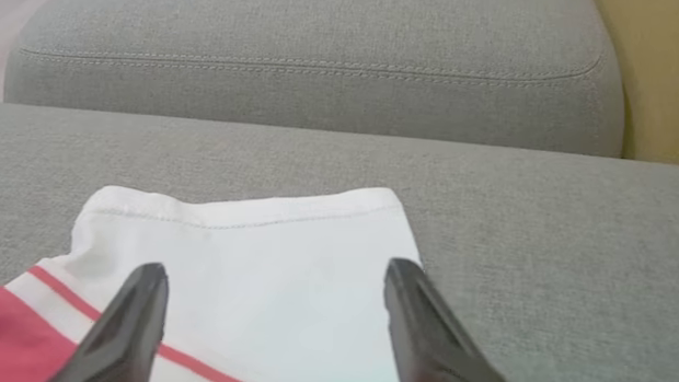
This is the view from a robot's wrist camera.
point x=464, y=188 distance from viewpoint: 24.8 cm
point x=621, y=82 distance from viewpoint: 46.9 cm
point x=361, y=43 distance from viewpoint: 43.9 cm
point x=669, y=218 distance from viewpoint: 23.5 cm
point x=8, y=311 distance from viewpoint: 16.4 cm
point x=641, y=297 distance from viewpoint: 19.3 cm
